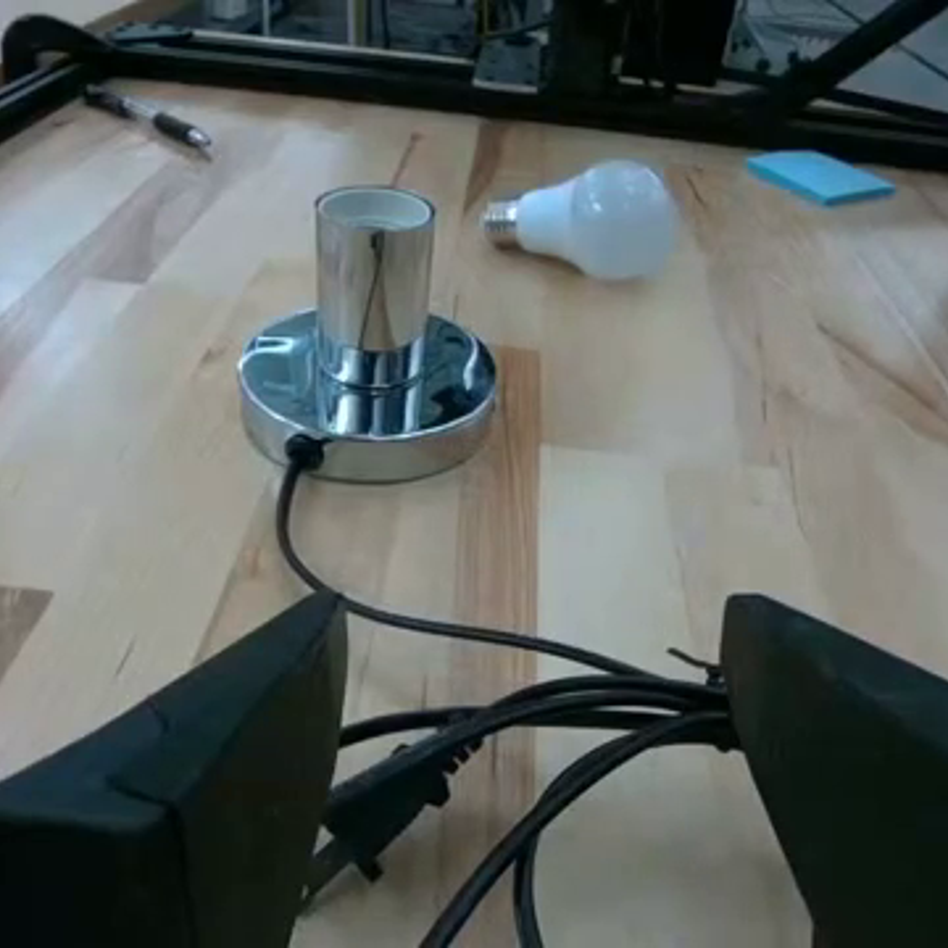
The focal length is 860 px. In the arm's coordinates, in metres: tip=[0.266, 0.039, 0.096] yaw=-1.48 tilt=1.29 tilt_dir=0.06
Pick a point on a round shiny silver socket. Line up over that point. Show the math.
Round shiny silver socket: pixel (396, 433)
Going straight down, the gripper lands: below the image
Offset right in the image ≈ -0.026 m
Offset up in the image ≈ 0.166 m
Image right, in the arm's axes = (cos(yaw), sin(yaw)) = (cos(-1.48), sin(-1.48)) = (0.091, -0.996)
Image up, in the arm's axes = (-sin(yaw), cos(yaw)) = (0.996, 0.091)
Move = offset right × image right + offset up × image up = -0.026 × (0.091, -0.996) + 0.166 × (0.996, 0.091) = (0.163, 0.041) m
Target = tip + move = (0.266, 0.039) + (0.163, 0.041) = (0.429, 0.080) m
Distance to move = √(0.163² + 0.041²) = 0.168 m
Lined up before the move (within 0.02 m)? 0.168 ≥ 0.02, so no
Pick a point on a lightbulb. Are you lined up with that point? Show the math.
Lightbulb: pixel (596, 219)
Going straight down, the gripper lands: below the image
Offset right in the image ≈ 0.060 m
Offset up in the image ≈ 0.330 m
Image right, in the arm's axes = (cos(yaw), sin(yaw)) = (cos(-1.48), sin(-1.48)) = (0.091, -0.996)
Image up, in the arm's axes = (-sin(yaw), cos(yaw)) = (0.996, 0.091)
Move = offset right × image right + offset up × image up = 0.060 × (0.091, -0.996) + 0.330 × (0.996, 0.091) = (0.334, -0.030) m
Target = tip + move = (0.266, 0.039) + (0.334, -0.030) = (0.600, 0.009) m
Distance to move = √(0.334² + (-0.030)²) = 0.335 m
Lined up (within 0.02 m)? 0.335 ≥ 0.02, so no
